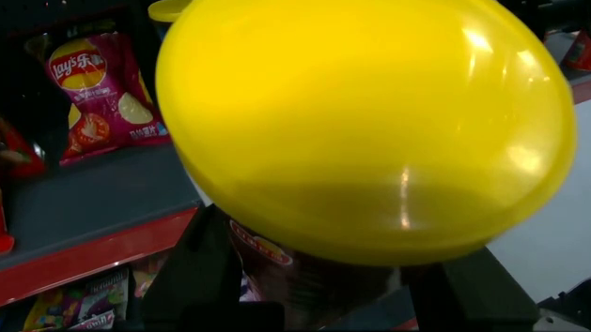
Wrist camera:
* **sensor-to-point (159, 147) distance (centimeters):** 48
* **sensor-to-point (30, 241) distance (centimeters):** 36
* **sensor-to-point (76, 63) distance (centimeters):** 43
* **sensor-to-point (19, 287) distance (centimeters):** 35
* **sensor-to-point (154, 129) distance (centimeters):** 48
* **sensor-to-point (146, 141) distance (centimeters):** 48
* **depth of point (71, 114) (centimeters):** 46
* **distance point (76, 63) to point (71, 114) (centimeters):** 8
